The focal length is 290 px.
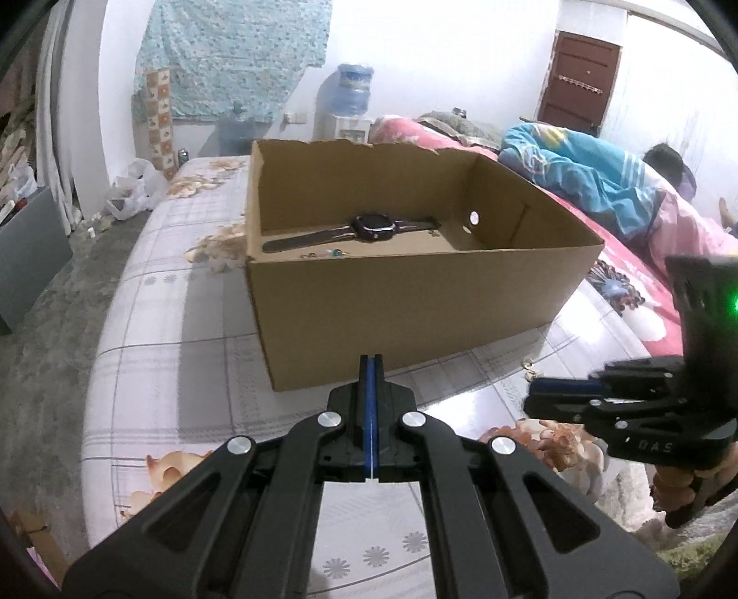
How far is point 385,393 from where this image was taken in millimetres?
92

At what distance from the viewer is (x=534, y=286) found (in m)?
0.191

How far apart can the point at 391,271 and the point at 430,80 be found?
2.345m

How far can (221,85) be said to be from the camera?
132.2cm

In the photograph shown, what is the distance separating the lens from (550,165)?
0.582m

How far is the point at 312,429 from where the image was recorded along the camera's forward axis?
7.5 cm

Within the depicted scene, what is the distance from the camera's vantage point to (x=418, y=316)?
165mm

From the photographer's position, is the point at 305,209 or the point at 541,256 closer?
the point at 541,256

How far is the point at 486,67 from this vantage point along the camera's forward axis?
1685 mm

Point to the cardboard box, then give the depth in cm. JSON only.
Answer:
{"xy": [416, 294], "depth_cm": 14.9}

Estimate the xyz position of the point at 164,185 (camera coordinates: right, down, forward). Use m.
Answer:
(-1.209, -0.671, 1.283)

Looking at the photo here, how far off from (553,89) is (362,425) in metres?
3.306

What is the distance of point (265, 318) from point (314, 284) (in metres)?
0.030

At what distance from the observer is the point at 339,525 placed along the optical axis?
0.414 feet

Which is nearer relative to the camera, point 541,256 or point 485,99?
point 541,256

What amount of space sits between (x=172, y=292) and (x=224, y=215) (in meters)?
0.154

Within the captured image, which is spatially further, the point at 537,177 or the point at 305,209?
the point at 537,177

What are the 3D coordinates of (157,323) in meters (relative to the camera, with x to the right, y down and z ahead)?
(-0.182, 0.021, 0.198)

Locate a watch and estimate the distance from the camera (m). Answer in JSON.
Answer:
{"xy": [376, 225], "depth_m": 0.325}
